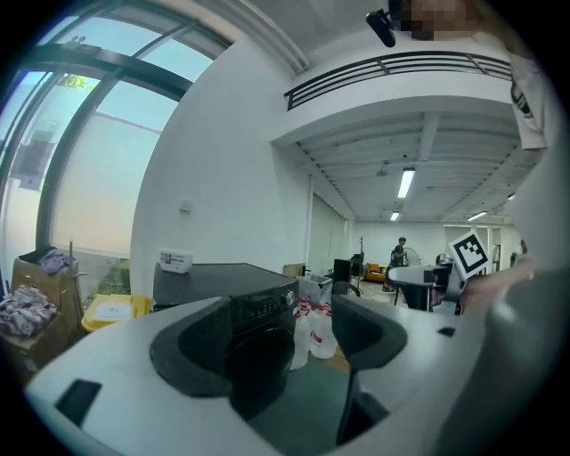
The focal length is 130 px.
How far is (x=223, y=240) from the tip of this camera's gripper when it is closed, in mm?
1301

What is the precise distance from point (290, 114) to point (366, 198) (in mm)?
3269

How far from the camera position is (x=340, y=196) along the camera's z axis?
12.961 feet

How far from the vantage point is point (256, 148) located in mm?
1544

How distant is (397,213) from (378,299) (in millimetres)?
2765

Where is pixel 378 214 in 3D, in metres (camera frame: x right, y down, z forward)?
(3.671, -0.644, 4.553)

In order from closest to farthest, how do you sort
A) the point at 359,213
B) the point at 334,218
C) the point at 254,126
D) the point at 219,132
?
the point at 219,132
the point at 254,126
the point at 334,218
the point at 359,213

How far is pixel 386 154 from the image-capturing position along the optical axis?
179.6 centimetres

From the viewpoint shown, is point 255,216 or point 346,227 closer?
point 255,216

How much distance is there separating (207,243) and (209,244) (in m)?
0.028

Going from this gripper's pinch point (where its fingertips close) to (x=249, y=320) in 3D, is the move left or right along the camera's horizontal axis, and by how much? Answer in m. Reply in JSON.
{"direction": "left", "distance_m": 0.124}

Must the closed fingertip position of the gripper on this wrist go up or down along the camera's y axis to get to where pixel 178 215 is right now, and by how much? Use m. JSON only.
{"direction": "up", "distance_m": 0.183}

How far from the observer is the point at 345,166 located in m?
2.480

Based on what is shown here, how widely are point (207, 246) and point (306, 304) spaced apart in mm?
1134

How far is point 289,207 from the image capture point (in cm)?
208.6

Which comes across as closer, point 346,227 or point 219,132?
point 219,132

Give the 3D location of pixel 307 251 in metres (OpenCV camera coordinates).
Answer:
(0.462, 0.390, 2.473)

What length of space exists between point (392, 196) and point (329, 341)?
393.0cm

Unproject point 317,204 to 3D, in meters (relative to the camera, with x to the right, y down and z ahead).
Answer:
(0.859, -0.659, 3.258)

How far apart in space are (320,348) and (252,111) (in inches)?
113.60

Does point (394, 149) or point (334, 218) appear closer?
point (394, 149)

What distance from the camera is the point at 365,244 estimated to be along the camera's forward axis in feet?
16.180

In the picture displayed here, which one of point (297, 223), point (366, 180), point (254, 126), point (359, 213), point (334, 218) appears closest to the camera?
point (254, 126)

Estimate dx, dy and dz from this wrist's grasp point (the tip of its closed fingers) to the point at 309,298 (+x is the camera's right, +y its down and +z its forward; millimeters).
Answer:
(371, 920, 1676)

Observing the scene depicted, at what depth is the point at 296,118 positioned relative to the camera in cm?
148.2

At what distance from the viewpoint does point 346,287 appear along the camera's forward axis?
8.144ft

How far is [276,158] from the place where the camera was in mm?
1831
